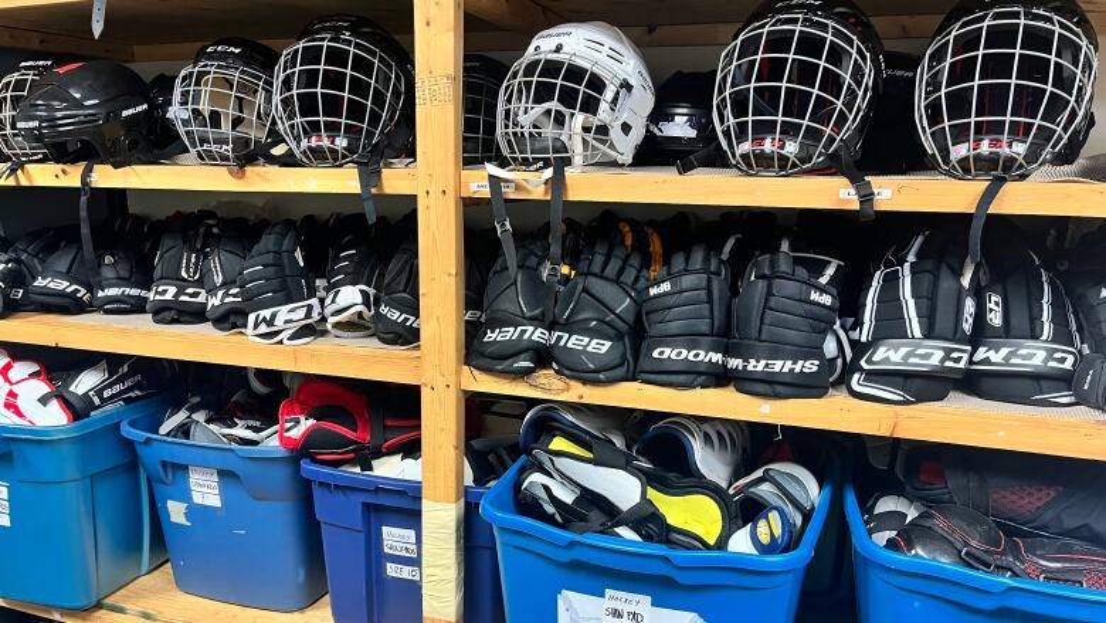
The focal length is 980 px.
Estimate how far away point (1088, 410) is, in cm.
149.4
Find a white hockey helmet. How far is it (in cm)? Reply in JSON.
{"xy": [576, 98], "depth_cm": 169.3}
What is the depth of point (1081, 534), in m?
1.556
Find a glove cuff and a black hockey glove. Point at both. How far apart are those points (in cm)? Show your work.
Glove cuff: pixel (777, 369), depth: about 154.9 cm
Black hockey glove: pixel (1021, 329), depth: about 153.4 cm
Offset in the image plane: about 38.3 cm
Depth offset = 154.9 - 153.4 = 1.5 cm
Total distance = sqrt(offset in the image plane^2 + depth offset^2) = sqrt(38.3^2 + 1.5^2) = 38.3 cm
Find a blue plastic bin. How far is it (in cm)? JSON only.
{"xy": [234, 520], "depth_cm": 195.7}
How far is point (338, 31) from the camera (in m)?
1.820
